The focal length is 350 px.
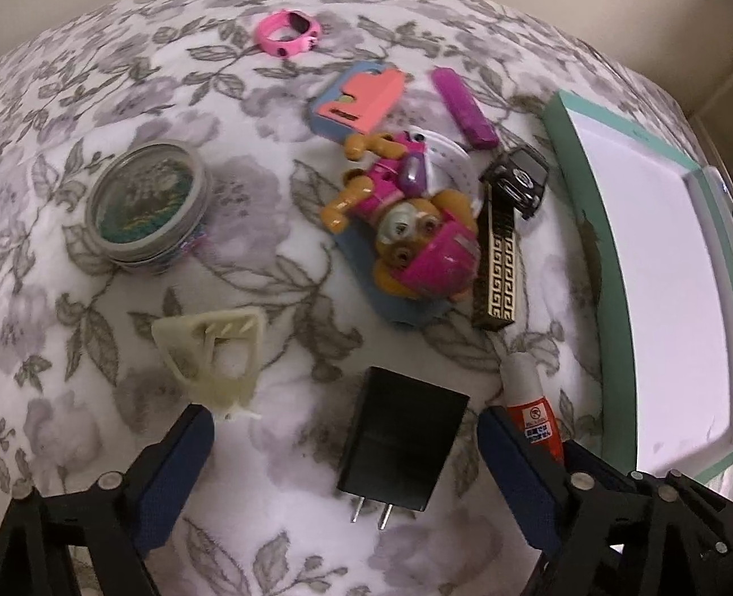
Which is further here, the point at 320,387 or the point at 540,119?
the point at 540,119

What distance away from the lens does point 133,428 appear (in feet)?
0.437

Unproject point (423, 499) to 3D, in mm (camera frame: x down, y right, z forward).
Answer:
(78, 24, 119)

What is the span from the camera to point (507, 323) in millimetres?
155

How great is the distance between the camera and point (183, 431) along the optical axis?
0.279 ft

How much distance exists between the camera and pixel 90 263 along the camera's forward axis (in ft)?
0.508

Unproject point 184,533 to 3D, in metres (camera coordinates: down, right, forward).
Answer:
(0.112, -0.085, 0.121)

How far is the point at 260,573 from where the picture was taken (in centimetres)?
12.0

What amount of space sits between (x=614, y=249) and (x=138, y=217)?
0.251 meters

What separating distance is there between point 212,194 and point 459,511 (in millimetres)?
212

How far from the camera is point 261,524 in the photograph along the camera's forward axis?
129mm

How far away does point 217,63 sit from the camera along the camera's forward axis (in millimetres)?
214

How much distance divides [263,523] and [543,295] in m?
0.188

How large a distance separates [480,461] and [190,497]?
0.140m

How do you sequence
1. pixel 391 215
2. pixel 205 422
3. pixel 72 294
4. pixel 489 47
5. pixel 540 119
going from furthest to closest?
pixel 489 47 > pixel 540 119 > pixel 72 294 > pixel 391 215 > pixel 205 422

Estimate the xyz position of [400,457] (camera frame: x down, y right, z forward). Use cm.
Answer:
(6.0, 1.4, 12.2)

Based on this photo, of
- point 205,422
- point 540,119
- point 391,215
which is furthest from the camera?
point 540,119

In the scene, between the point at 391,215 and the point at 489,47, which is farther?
the point at 489,47

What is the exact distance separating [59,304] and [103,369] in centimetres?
5.6

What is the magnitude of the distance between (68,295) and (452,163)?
0.240m

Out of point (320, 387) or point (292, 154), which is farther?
point (292, 154)

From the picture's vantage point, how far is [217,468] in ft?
0.442

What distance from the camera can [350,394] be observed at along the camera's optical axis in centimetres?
15.3
